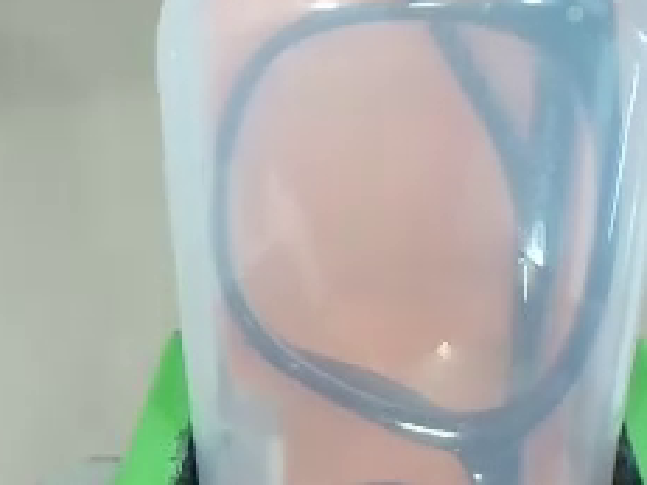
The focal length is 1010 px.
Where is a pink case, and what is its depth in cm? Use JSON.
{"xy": [415, 147], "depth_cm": 11.6}
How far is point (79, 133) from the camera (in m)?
0.273
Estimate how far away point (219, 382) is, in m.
0.122
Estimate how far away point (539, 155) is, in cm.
11.6
